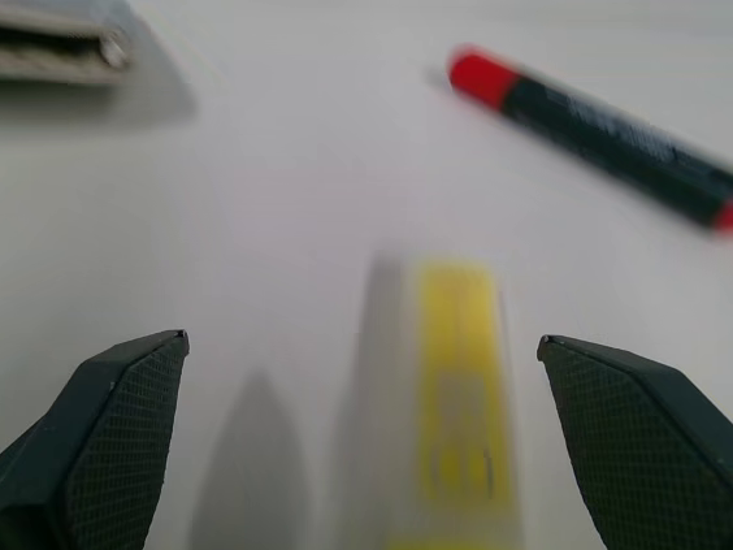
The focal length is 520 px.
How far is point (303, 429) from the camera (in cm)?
11.8
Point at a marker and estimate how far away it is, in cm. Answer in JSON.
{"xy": [627, 148], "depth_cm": 18.2}
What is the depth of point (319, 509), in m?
0.11
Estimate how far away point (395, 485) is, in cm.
10.9
